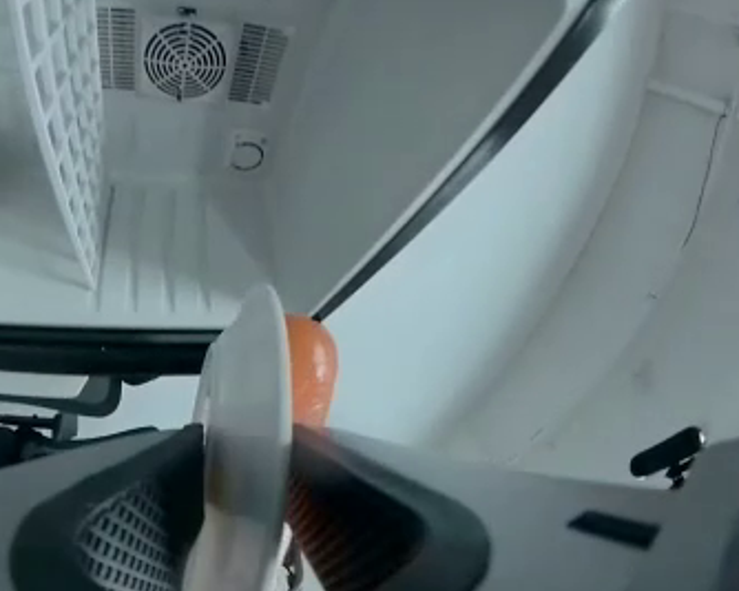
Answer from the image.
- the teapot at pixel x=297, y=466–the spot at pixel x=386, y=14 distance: Not in the image.
- small fan grille visible: Yes.
